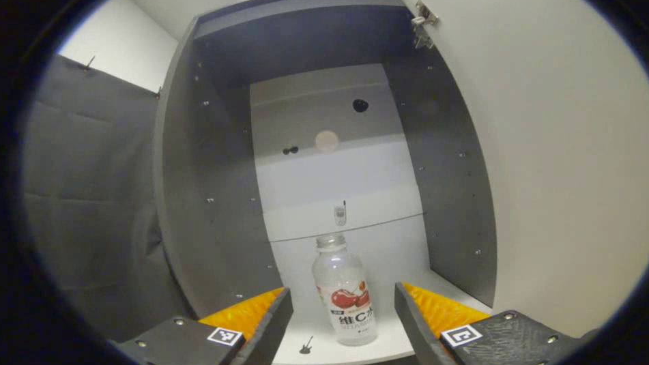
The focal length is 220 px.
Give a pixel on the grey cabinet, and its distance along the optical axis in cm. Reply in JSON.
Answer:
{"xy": [209, 151], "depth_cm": 29.6}

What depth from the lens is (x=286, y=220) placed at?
0.481m

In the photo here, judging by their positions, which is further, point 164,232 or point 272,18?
point 272,18

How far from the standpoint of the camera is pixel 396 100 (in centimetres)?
47.0

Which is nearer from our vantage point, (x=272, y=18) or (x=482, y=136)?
(x=482, y=136)

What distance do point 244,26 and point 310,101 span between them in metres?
0.279

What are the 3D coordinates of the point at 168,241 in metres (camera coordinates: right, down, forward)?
(-0.163, 0.070, 0.177)

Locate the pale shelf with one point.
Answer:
(346,352)

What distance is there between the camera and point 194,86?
0.834 feet

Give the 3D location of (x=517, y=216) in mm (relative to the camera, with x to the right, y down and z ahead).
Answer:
(192, 42, 154)

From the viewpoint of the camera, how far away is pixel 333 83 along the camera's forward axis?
504 millimetres

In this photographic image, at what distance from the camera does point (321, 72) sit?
508mm

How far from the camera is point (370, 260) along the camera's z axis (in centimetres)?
46.4

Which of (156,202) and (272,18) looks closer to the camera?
(156,202)

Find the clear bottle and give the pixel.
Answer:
(344, 290)

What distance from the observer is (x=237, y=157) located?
39.7 cm

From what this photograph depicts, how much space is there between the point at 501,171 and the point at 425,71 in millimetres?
231

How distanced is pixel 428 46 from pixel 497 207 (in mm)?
279

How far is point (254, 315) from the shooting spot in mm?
105

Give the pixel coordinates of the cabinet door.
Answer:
(551, 151)

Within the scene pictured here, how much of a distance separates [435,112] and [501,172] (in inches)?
7.09
